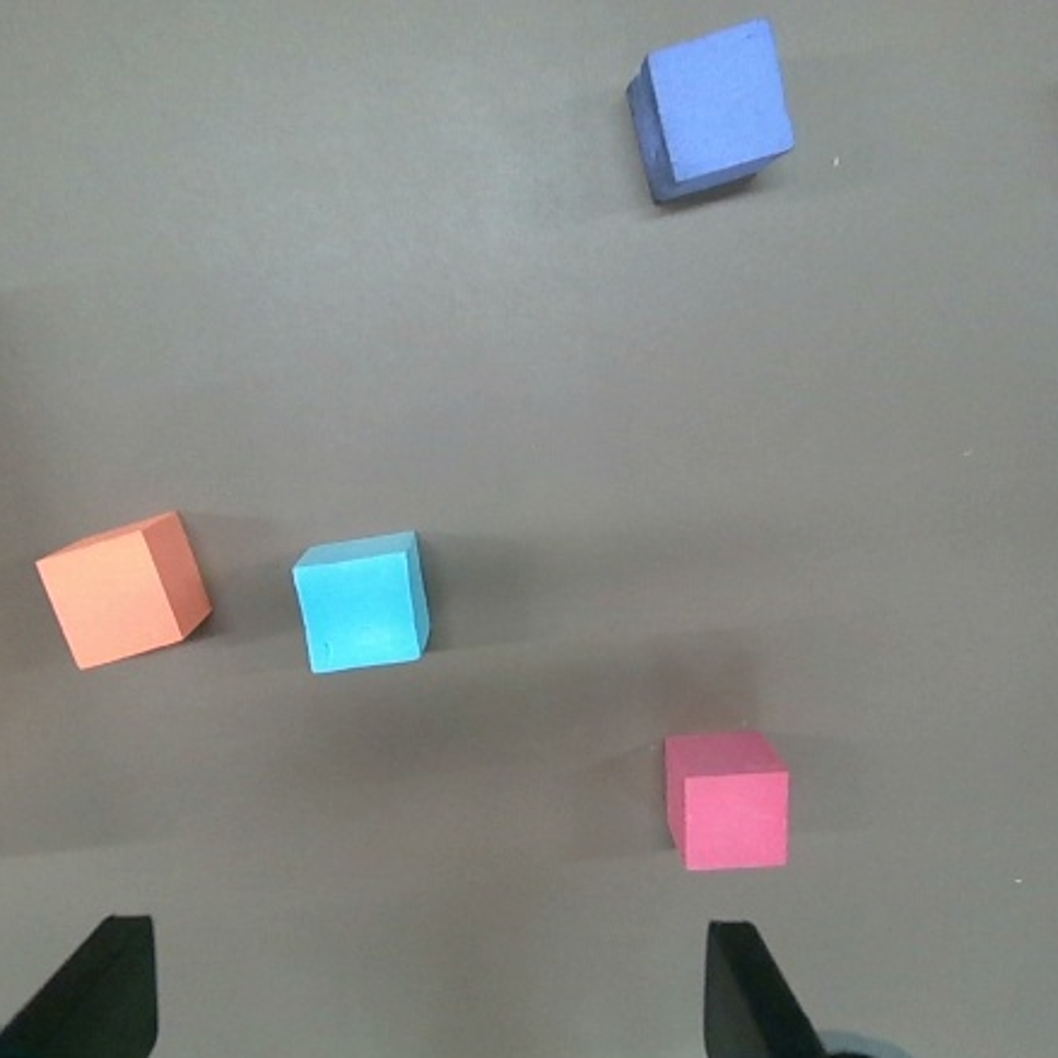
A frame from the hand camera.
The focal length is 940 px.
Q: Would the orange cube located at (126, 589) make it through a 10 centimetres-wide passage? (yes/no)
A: Yes.
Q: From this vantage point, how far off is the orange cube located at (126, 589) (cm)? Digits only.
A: 48.5
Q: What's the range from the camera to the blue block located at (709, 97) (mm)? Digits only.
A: 433
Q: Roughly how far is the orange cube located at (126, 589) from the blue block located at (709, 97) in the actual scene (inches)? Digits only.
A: 14.8
